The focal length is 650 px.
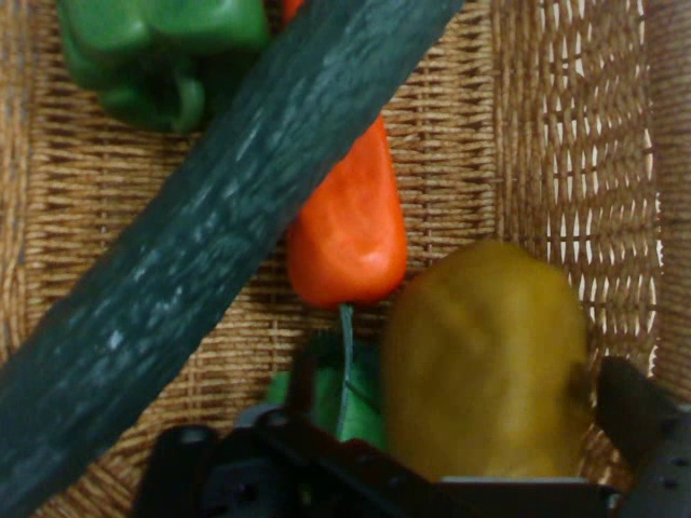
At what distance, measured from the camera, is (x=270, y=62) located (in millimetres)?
179

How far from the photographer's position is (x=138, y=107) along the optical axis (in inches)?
8.95

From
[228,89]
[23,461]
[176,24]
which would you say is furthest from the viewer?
[228,89]

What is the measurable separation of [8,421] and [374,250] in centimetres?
11.3

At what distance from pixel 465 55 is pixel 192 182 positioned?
0.135 metres

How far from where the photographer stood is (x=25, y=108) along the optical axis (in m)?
0.246

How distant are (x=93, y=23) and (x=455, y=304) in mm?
136

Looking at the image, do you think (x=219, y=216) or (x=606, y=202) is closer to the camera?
(x=219, y=216)

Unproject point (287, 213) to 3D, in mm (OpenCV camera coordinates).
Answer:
(-17, -13, 186)

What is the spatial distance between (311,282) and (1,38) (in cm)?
15.2

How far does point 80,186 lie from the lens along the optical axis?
244mm

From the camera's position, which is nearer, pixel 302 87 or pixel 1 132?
pixel 302 87

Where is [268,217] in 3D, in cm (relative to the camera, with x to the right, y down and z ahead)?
(-2.1, -1.1, 18.0)

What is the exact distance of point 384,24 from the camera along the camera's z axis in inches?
6.97

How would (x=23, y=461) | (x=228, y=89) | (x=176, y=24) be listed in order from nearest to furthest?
(x=23, y=461)
(x=176, y=24)
(x=228, y=89)

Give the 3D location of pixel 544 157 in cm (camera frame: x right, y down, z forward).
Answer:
(7.4, -3.8, 24.3)

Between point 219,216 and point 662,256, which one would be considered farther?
point 662,256

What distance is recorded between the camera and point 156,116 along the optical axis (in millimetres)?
233

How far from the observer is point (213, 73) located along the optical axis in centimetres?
22.0

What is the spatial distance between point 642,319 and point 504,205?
6.9 centimetres

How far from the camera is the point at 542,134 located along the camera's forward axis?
9.62 inches

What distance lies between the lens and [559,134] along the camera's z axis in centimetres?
23.8

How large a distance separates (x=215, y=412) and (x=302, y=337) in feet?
0.136
